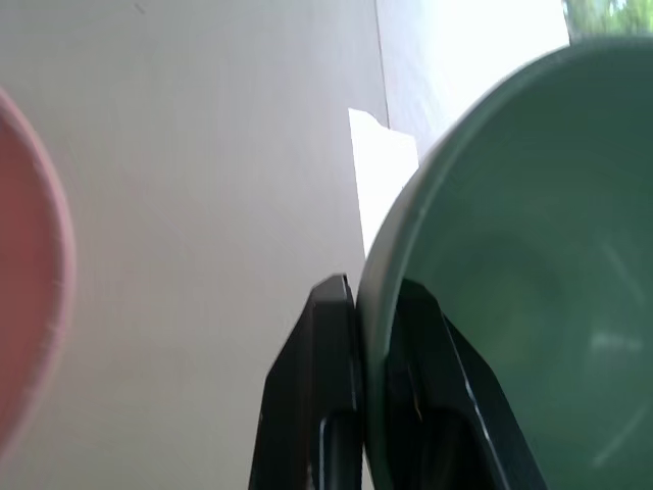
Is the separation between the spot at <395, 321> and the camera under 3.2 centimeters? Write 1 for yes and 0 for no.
0
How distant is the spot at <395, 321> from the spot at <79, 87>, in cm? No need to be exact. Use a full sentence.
In the real scene, the spot at <79, 87> and the spot at <395, 321> are separated by 18 centimeters, point to point.
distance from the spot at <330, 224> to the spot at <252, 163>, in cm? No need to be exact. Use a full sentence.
From the spot at <330, 224> to the spot at <252, 163> it is 6 centimeters.
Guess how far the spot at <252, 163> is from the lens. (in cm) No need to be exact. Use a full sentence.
The estimated depth of the spot at <252, 163> from the camera is 23 centimeters.
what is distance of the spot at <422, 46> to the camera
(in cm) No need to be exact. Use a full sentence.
The range from the camera to the spot at <422, 46> is 37 centimeters.
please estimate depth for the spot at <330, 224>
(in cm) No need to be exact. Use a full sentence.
From the lens, the spot at <330, 224> is about 26 centimeters away.
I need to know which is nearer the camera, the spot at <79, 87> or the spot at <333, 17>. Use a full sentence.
Between the spot at <79, 87> and the spot at <333, 17>, the one closer to the camera is the spot at <79, 87>.
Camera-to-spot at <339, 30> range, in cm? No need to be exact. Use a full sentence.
The camera's distance to the spot at <339, 30> comes out to 30 centimeters.
